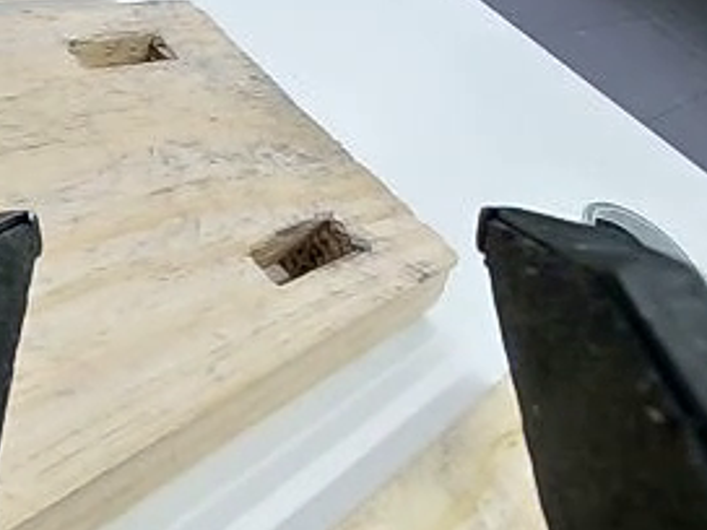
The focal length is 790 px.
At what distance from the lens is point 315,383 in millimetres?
212

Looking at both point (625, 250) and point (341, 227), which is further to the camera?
point (341, 227)

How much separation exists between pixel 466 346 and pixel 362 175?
0.208ft

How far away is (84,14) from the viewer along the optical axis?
0.235 m

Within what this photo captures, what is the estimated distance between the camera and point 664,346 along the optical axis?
0.067 metres

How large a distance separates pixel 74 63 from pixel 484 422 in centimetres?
14.8

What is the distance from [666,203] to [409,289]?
9.11 inches

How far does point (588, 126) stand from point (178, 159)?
28.2cm

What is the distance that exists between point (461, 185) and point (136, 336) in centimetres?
19.1

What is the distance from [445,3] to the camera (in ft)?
1.515

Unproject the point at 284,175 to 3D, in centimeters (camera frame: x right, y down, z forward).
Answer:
(-2.0, -2.6, 22.7)

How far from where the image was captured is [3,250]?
0.089 meters

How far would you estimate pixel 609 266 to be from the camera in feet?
0.251

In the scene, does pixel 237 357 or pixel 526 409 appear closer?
pixel 526 409

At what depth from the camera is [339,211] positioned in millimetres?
228

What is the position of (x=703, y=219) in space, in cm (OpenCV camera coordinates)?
(17.1, -2.4, 41.1)

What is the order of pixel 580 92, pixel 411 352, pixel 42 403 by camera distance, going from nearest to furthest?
pixel 42 403
pixel 411 352
pixel 580 92

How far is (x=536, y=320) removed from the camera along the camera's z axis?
89 millimetres

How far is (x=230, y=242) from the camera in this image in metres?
0.197

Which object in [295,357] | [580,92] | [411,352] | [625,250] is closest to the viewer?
[625,250]

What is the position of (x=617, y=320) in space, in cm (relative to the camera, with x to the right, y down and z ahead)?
(2.2, 0.5, 7.1)

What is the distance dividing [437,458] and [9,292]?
0.402ft

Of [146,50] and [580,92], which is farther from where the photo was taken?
[580,92]
